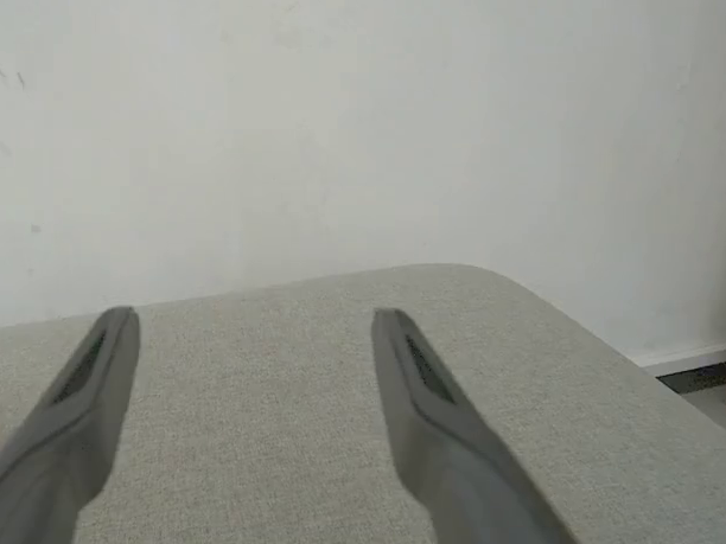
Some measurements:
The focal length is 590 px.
Query: Report the depth value at point 593,417. (Unit: cm)
Result: 36.4
Query: Report the depth value at point 674,350. (Unit: cm)
Result: 92.0
Query: Report the depth value at point 338,518. (Unit: cm)
Result: 28.1
Query: Report the depth value at point 574,262. (Unit: cm)
Result: 79.8
Query: Report the depth value at point 212,172. (Unit: cm)
Result: 60.4
Query: Report the depth value at point 495,103. (Unit: cm)
Result: 67.3
